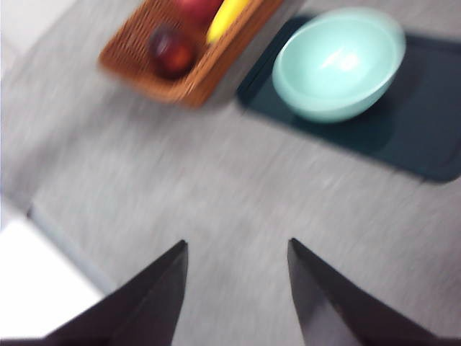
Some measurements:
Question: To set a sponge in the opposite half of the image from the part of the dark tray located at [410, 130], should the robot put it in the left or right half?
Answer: Left.

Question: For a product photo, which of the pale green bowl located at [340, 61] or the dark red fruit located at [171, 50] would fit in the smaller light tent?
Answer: The dark red fruit.

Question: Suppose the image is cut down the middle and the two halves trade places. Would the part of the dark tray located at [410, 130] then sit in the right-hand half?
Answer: No.

